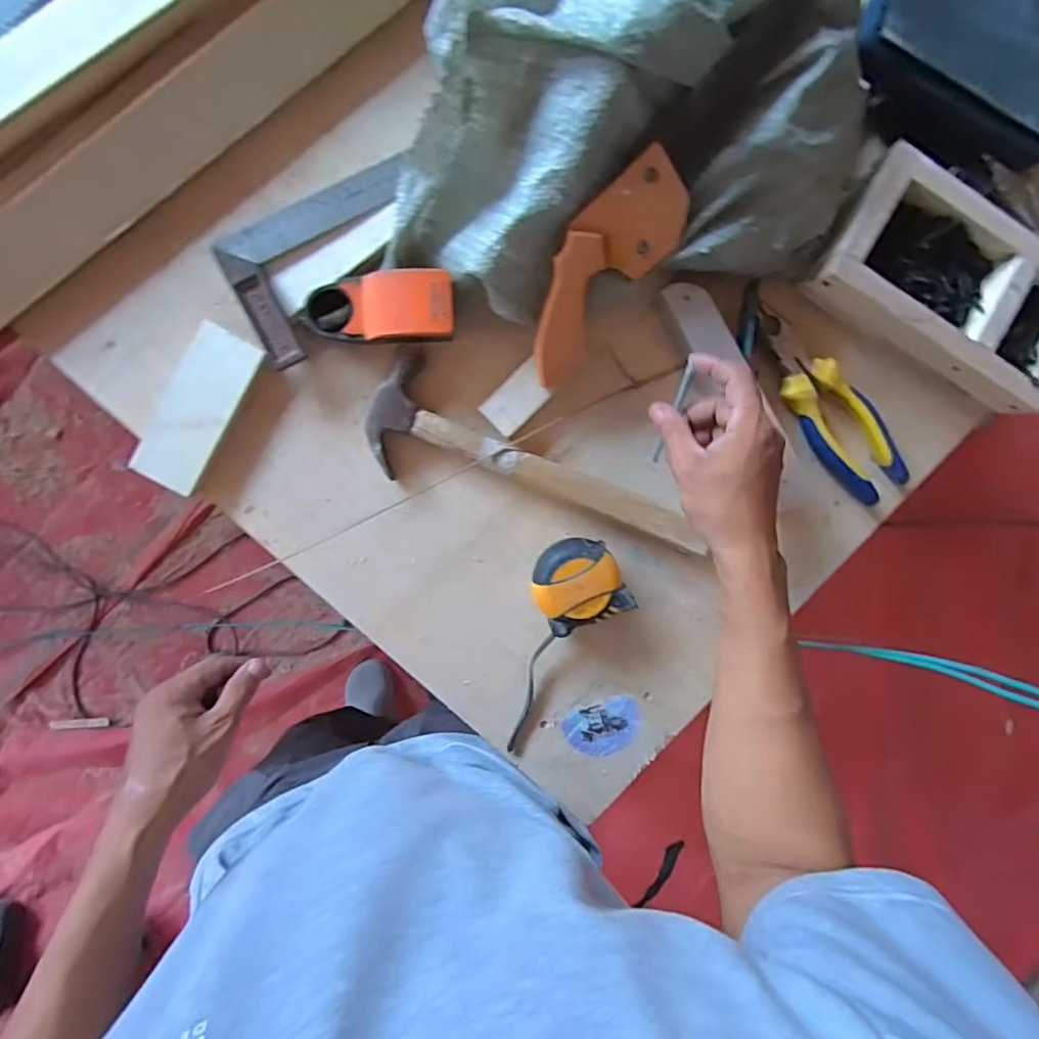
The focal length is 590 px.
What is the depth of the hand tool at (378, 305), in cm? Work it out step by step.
Opposite edges: (304, 308), (454, 305)
Real size parallel to the image plane ~ 11.8 cm
Size in pixels = sqrt((454 - 304)**2 + (308 - 305)**2) = 150 px
Depth = focal length * real size / size in pixels = 590 * 11.8 / 150 = 46.4 cm
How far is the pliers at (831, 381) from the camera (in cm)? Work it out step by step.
Opposite edges: (762, 307), (879, 502)
Real size parallel to the image plane ~ 19.6 cm
Size in pixels = sqrt((879 - 762)**2 + (502 - 307)**2) = 227 px
Depth = focal length * real size / size in pixels = 590 * 19.6 / 227 = 50.9 cm
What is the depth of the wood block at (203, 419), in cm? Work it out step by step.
Opposite edges: (234, 334), (155, 483)
Real size parallel to the image plane ~ 13.6 cm
Size in pixels = sqrt((234 - 155)**2 + (483 - 334)**2) = 169 px
Depth = focal length * real size / size in pixels = 590 * 13.6 / 169 = 47.5 cm
